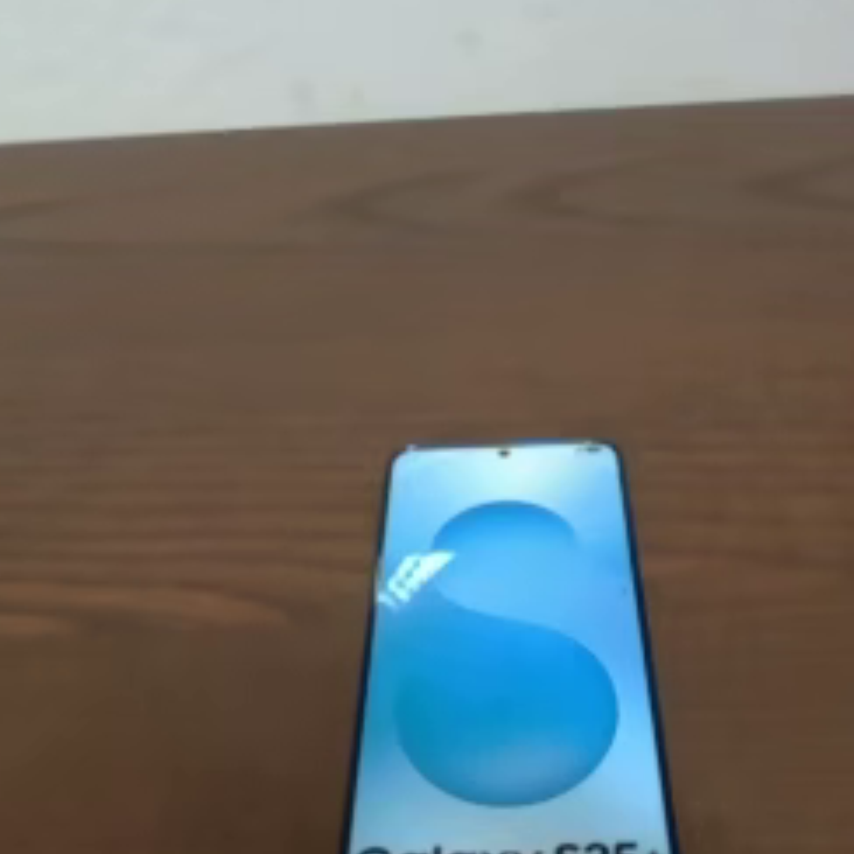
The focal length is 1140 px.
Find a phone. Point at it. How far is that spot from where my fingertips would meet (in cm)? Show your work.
Where the fingertips would meet: at (445, 715), depth ≈ 9.5 cm
Phone: at (505, 838), depth ≈ 25.1 cm
Forward = object depth - fingertip depth = 25.1 - 9.5 = 15.6 cm
Right of the fingertips ≈ 1.2 cm
Down from the fingertips ≈ 8.3 cm
Total distance = sqrt(forward^2 + right^2 + down^2) = sqrt(15.6^2 + 1.2^2 + 8.3^2) = 17.7 cm
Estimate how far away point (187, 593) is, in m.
0.33
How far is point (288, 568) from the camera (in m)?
0.34
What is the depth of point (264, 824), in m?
0.27
